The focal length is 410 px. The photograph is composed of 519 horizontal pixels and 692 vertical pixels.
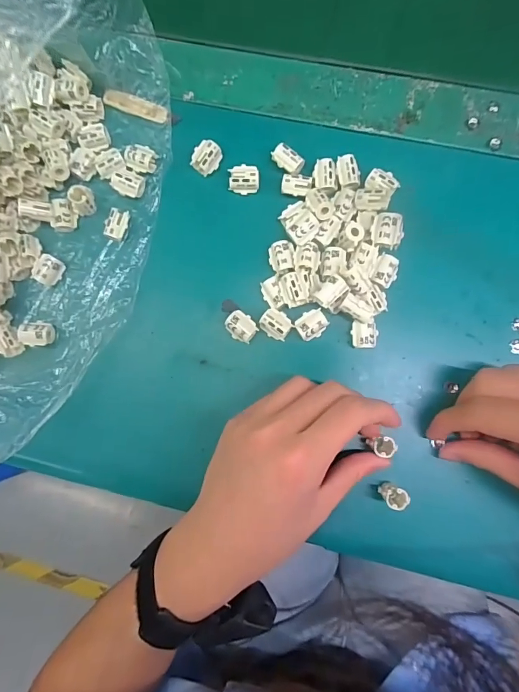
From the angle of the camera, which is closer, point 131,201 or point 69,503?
point 131,201

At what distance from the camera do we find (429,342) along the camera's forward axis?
0.298 m

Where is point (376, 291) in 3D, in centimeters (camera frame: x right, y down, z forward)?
(8.3, -3.9, 29.2)

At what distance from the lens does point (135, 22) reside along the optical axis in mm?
277

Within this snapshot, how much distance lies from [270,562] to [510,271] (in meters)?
0.262

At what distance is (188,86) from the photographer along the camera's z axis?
1.053 feet

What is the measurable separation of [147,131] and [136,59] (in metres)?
0.047

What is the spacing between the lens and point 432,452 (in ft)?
0.961

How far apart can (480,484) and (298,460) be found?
14.5cm

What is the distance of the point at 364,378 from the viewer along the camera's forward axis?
0.299 meters

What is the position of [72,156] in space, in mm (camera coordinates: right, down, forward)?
(-140, -141, 307)

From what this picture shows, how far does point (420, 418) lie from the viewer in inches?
11.67

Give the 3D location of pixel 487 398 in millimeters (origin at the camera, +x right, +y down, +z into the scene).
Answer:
(134, 31, 241)

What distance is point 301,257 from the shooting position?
0.961ft

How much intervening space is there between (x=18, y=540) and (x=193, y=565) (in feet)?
3.650

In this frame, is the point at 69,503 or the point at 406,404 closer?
the point at 406,404

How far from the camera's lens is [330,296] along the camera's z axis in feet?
0.918

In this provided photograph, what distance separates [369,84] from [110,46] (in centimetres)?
18.9

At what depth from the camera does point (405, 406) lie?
0.973 ft

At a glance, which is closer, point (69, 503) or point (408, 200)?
point (408, 200)

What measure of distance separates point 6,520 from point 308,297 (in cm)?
119.0
